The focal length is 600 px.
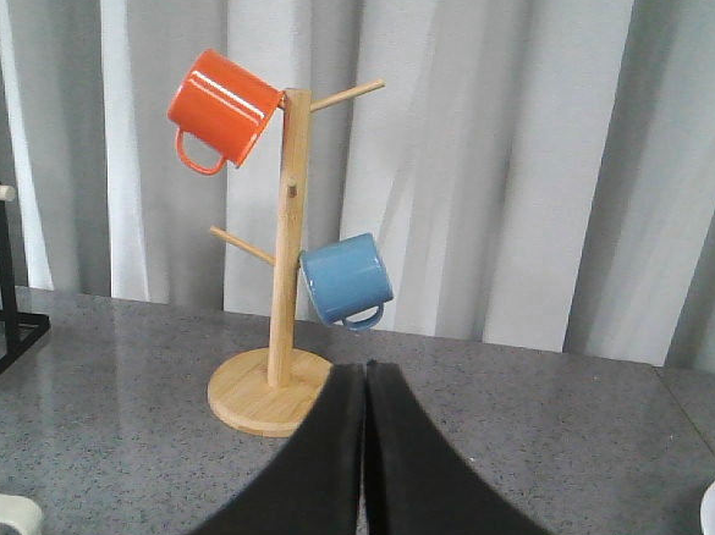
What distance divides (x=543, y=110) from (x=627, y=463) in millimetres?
347

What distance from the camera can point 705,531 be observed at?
43.4 centimetres

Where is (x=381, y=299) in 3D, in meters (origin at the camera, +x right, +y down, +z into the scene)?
(0.022, 0.029, 0.535)

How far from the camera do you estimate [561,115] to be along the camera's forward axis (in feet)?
1.989

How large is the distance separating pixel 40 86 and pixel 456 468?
2.283ft

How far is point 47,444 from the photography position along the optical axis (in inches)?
19.59

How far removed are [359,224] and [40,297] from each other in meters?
0.384

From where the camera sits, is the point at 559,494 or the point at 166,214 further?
the point at 166,214

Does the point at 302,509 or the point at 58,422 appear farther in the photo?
the point at 58,422

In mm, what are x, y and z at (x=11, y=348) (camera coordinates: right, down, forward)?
(-335, 79, 593)

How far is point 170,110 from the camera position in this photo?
1.507 ft

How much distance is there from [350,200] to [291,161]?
189 mm

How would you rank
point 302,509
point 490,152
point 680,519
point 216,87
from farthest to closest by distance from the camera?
1. point 490,152
2. point 680,519
3. point 216,87
4. point 302,509

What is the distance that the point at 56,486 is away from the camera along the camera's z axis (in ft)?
1.507

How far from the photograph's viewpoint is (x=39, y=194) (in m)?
0.688

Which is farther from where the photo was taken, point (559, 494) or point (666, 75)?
point (666, 75)

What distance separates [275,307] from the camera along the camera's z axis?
0.553 m

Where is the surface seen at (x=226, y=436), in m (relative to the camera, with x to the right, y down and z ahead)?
(-0.114, 0.147, 0.529)

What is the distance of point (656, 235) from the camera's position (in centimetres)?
64.7

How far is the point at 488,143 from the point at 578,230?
0.135 m

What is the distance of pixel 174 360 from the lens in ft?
2.049

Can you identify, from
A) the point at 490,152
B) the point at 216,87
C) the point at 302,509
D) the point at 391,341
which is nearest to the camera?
the point at 302,509

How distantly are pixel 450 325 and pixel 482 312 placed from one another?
41 millimetres
